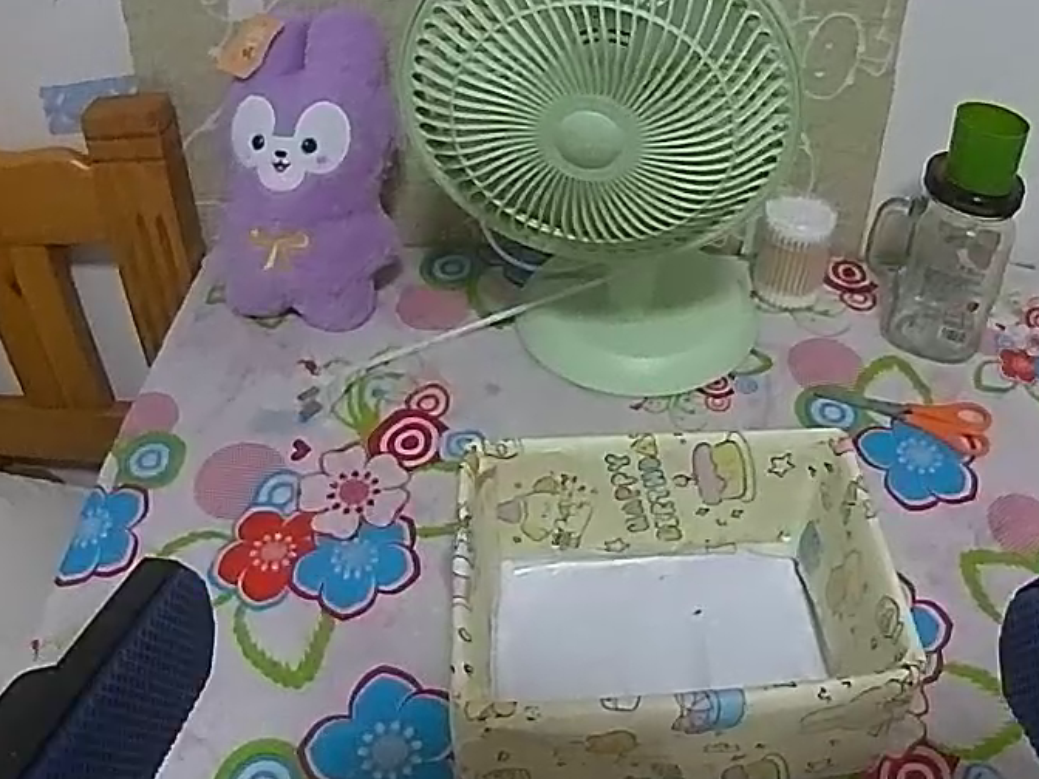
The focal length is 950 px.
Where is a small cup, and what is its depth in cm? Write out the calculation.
Location: (793, 252)
Edge pixels: (782, 307), (802, 195)
Size in the image = sqrt((802 - 782)^2 + (307 - 195)^2) = 114 px
True size: about 8.9 cm
Distance = focal length * true size / size in the image = 950 * 8.9 / 114 = 74.2 cm
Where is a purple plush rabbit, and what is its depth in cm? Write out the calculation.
Location: (302, 190)
Edge pixels: (302, 319), (319, 10)
Size in the image = sqrt((319 - 302)^2 + (319 - 10)^2) = 309 px
True size: about 22.5 cm
Distance = focal length * true size / size in the image = 950 * 22.5 / 309 = 69.2 cm
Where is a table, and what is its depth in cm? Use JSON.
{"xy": [279, 453], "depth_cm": 58.4}
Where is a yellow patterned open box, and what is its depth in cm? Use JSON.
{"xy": [682, 615], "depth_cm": 48.8}
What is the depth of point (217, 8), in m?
0.651
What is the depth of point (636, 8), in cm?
44.3
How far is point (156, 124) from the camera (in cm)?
66.2
